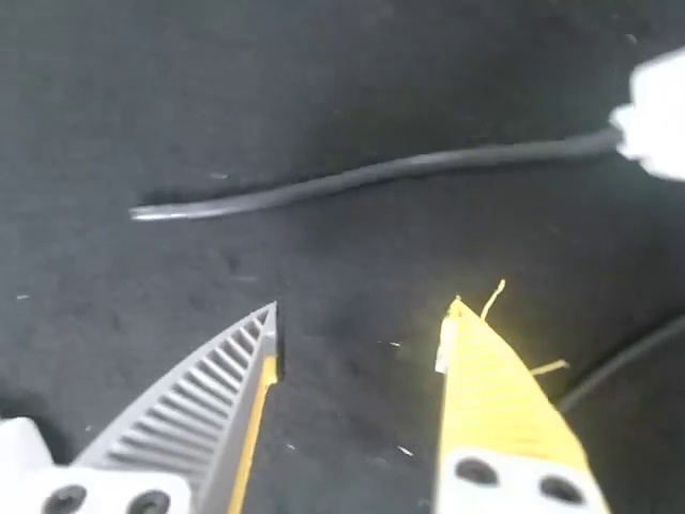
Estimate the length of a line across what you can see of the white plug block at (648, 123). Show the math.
Actual span ≈ 2.9 cm
Edges: (648, 62), (648, 171)
Span in the image = 171 − 62 = 109 px
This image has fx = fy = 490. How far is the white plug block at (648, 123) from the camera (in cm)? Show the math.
Depth = focal length × actual span ÷ span in the image = 490 × 2.9 ÷ 109 = 13.0 cm
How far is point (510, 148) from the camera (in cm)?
13.4
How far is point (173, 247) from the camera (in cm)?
14.3
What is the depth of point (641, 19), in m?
0.12
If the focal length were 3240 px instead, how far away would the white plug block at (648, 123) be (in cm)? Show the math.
Depth = focal length × actual span ÷ span in the image = 3240 × 2.9 ÷ 109 = 86.2 cm
